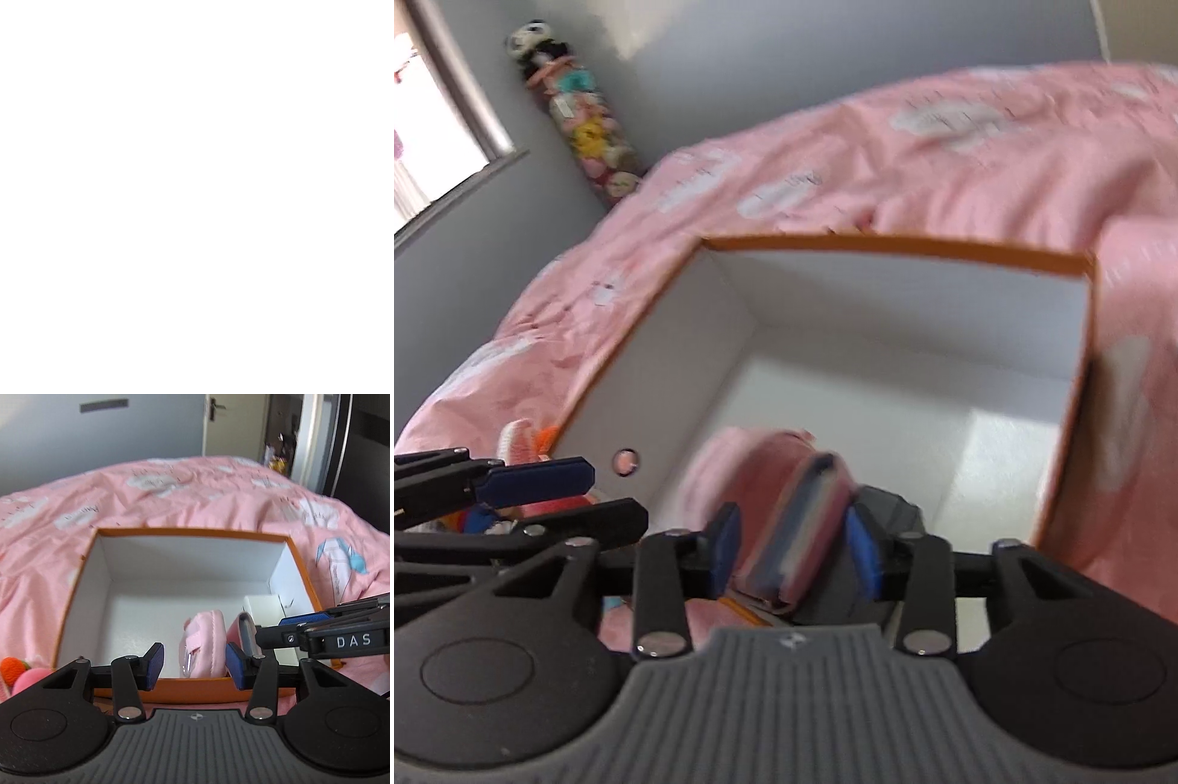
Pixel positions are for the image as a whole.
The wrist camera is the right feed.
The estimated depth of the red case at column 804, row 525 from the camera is 196 mm.
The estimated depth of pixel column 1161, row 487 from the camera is 162 mm.
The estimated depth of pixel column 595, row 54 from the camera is 1646 mm.
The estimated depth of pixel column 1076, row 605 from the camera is 55 mm.
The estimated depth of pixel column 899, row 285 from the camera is 285 mm.
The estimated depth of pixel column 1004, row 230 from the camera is 327 mm.
